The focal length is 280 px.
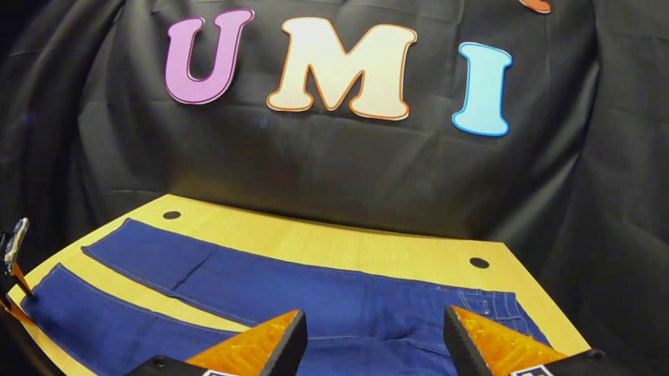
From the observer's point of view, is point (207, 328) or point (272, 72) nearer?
point (207, 328)

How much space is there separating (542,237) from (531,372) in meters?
0.935

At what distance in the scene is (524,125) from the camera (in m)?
0.623

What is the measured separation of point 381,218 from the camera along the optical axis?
2.415ft

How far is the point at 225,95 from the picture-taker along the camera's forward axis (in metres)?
0.668

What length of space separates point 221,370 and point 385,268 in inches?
21.23

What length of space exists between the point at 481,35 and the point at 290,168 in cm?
69.4

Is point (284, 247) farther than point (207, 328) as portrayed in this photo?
Yes

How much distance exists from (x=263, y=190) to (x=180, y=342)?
518 millimetres

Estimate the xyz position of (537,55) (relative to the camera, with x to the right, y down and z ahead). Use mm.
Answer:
(606, -488, 585)

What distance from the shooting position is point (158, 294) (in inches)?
15.14

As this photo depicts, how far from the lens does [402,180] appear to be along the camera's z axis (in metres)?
0.694

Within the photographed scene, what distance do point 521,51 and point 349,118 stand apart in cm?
59.0

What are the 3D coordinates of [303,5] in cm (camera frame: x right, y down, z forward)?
(-10.9, -57.0, 59.8)

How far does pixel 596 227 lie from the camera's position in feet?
2.041

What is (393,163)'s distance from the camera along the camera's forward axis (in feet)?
2.223

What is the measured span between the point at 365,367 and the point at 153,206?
0.766m

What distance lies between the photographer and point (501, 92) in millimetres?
614

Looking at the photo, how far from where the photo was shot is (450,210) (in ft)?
2.319

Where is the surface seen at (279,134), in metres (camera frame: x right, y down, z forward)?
(-0.144, -0.156, 0.685)

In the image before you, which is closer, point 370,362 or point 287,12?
point 370,362
